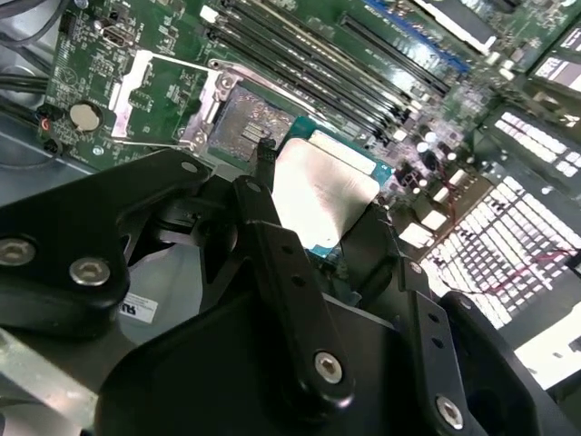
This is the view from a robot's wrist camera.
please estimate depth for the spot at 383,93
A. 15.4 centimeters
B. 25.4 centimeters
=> B
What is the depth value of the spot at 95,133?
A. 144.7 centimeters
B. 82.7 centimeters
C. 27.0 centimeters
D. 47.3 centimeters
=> C
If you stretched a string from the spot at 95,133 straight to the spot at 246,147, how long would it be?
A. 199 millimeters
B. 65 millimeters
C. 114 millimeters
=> C
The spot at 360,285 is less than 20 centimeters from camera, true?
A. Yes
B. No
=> A
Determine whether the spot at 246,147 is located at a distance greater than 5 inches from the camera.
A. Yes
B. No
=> A
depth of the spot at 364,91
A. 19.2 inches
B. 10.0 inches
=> B
